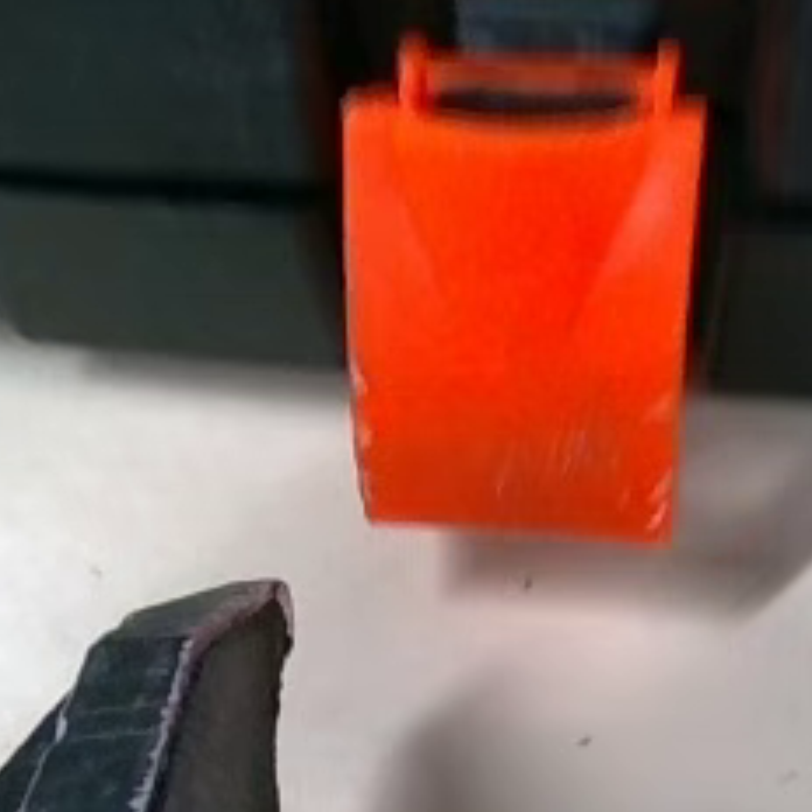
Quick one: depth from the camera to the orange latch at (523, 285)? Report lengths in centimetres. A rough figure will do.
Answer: 10
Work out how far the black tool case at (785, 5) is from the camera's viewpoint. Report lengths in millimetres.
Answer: 94
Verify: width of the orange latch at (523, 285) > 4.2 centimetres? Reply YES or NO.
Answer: NO.
